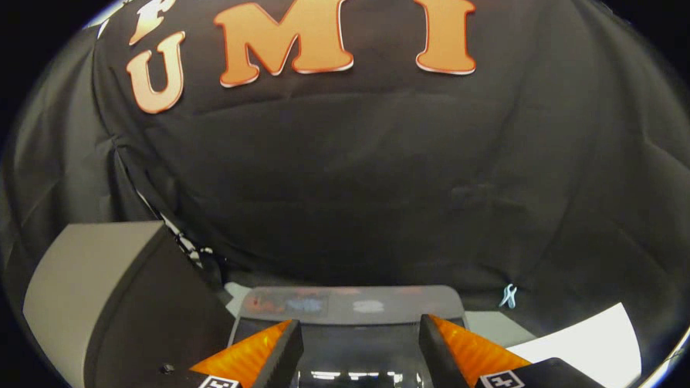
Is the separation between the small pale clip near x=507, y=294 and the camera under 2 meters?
yes

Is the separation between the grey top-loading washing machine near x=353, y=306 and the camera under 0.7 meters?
yes

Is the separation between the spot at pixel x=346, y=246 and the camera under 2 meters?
yes

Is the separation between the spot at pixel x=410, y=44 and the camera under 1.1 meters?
yes

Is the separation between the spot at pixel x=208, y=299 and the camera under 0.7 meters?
yes

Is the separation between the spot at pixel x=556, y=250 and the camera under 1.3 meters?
yes

